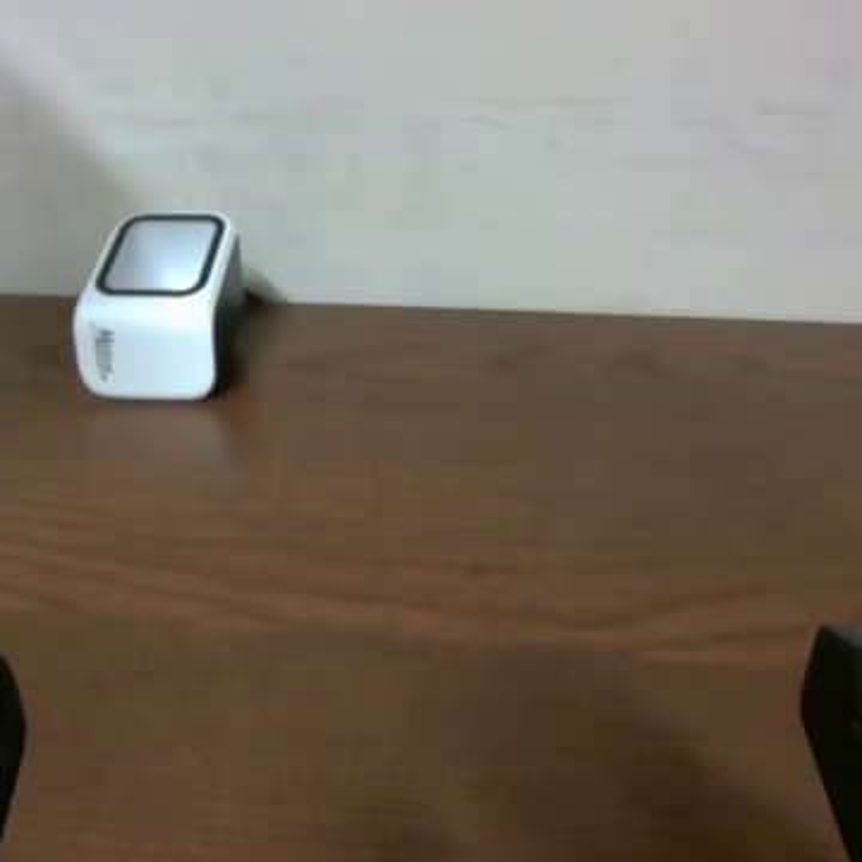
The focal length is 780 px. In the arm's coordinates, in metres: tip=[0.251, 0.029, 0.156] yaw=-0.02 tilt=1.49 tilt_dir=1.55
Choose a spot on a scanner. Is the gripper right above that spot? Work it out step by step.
Scanner: pixel (156, 305)
Spot straight below the gripper: below the picture
Gap right in the picture ≈ -0.145 m
Gap up in the picture ≈ 0.372 m
Picture right, in the arm's axes = (cos(yaw), sin(yaw)) = (cos(-0.02), sin(-0.02)) = (1.000, -0.020)
Picture up, in the arm's axes = (-sin(yaw), cos(yaw)) = (0.020, 1.000)
Move = gap right × picture right + gap up × picture up = -0.145 × (1.000, -0.020) + 0.372 × (0.020, 1.000) = (-0.138, 0.375) m
Goal = tip + move = (0.251, 0.029) + (-0.138, 0.375) = (0.113, 0.404) m
Distance to move = √((-0.138)² + 0.375²) = 0.400 m
Lined up (within 0.02 m)? 0.400 ≥ 0.02, so no
